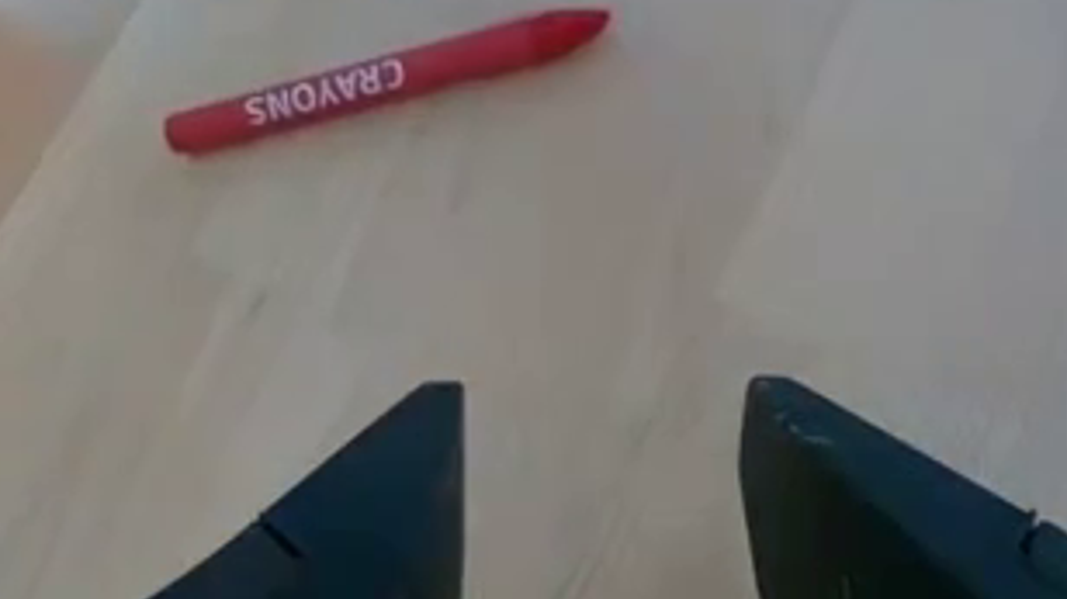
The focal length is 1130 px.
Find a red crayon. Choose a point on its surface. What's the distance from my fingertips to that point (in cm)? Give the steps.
Where the fingertips would meet: pixel (600, 448), depth ~ 11.0 cm
Red crayon: pixel (528, 43), depth ~ 19.8 cm
Ahead = object depth - fingertip depth = 19.8 - 11.0 = 8.8 cm
Right of the fingertips ~ -0.4 cm
Down from the fingertips ~ -5.6 cm
Straight-line distance = sqrt(ahead**2 + right**2 + down**2) = sqrt(8.8**2 + (-0.4)**2 + (-5.6)**2) = 10.4 cm
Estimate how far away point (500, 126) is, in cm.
20.0
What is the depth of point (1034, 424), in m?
0.153
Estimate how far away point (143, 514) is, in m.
0.195
